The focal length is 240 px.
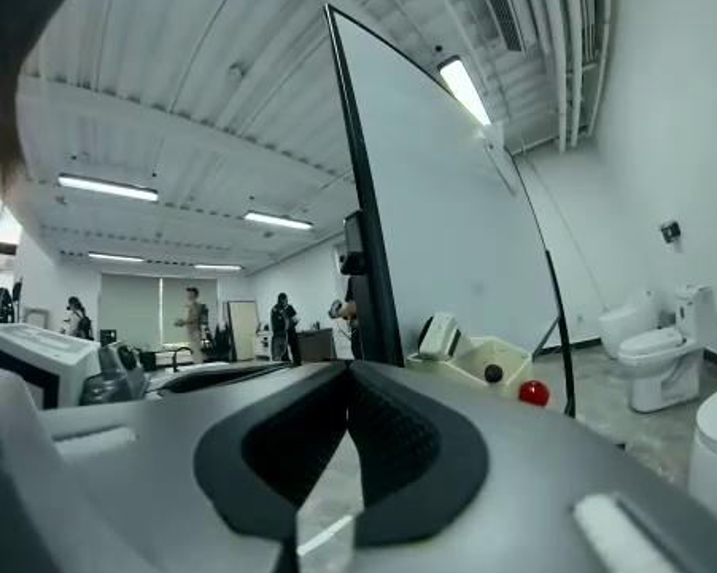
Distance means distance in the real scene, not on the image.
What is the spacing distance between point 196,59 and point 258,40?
1.518 ft

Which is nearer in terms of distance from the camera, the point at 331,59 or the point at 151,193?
the point at 331,59

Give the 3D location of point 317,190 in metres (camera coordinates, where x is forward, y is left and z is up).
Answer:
(3.142, 0.582, 1.335)

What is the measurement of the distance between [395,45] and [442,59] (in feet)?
1.522

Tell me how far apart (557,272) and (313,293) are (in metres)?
4.210

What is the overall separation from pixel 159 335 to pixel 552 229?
24.577ft

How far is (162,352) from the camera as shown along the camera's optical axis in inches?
183.65

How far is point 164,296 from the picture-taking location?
4.696 meters

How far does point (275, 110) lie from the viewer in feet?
5.354

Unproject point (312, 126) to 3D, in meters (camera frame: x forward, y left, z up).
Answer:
(1.912, 0.435, 1.480)

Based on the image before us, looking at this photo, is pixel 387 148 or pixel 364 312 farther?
pixel 387 148

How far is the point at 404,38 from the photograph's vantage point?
111.9 centimetres

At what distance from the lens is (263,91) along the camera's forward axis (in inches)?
55.42

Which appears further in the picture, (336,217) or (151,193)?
(336,217)

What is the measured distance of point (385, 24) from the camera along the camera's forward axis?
1.002m

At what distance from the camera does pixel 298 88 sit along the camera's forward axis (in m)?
1.449

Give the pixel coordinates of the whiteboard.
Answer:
(444, 212)

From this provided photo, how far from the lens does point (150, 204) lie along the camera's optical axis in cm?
255.5
